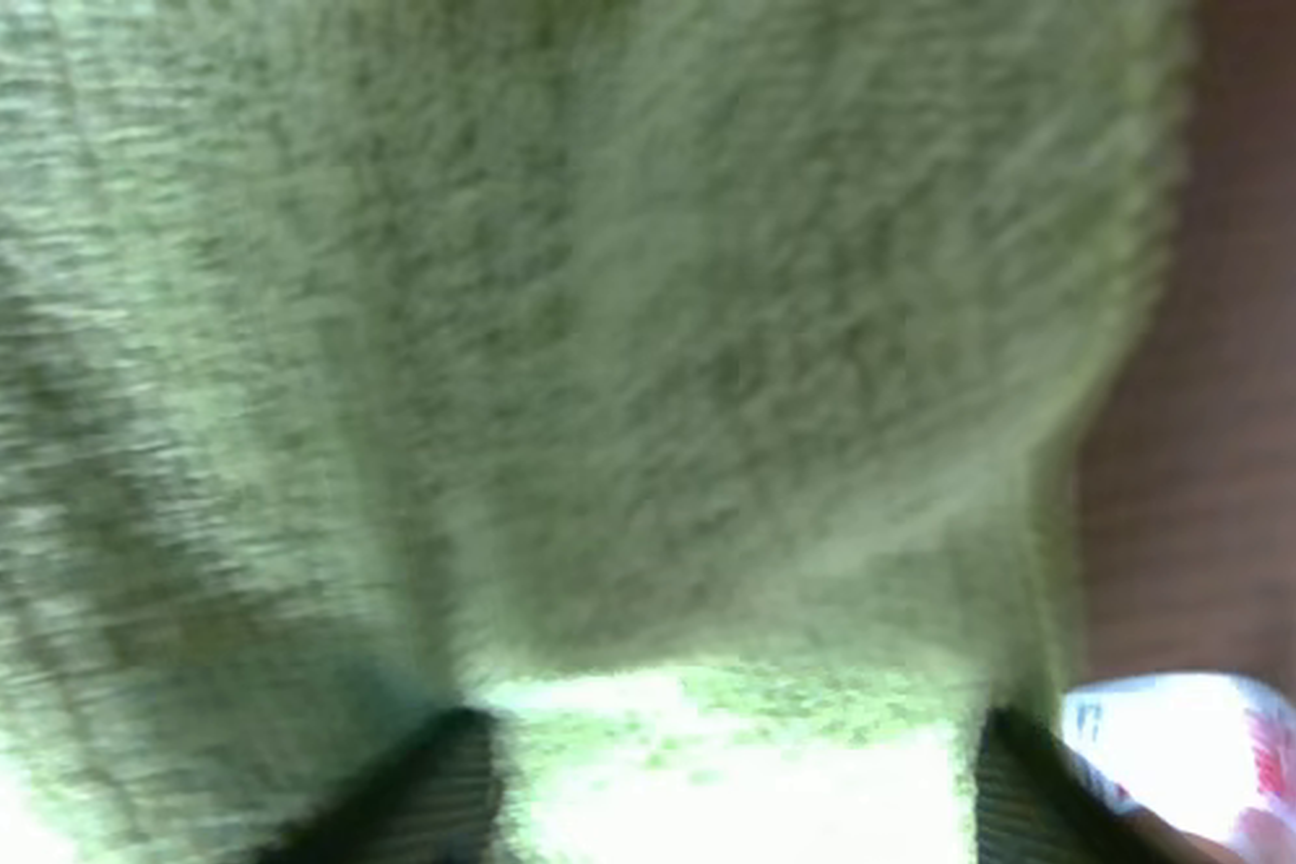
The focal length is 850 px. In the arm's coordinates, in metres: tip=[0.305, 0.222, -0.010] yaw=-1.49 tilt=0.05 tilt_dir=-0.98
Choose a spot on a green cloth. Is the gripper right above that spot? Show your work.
Green cloth: pixel (516, 342)
Where the gripper would land: (729, 770)
Error right in the picture ≈ -0.019 m
Error up in the picture ≈ 0.051 m
Picture right, in the arm's axes = (cos(yaw), sin(yaw)) = (cos(-1.49), sin(-1.49)) = (0.081, -0.997)
Picture up, in the arm's axes = (-sin(yaw), cos(yaw)) = (0.997, 0.081)
Move = error right × picture right + error up × picture up = -0.019 × (0.081, -0.997) + 0.051 × (0.997, 0.081) = (0.049, 0.023) m
New position = tip + move = (0.305, 0.222) + (0.049, 0.023) = (0.354, 0.245) m
Distance to move = √(0.049² + 0.023²) = 0.054 m
Lined up (within 0.02 m)? 0.054 ≥ 0.02, so no
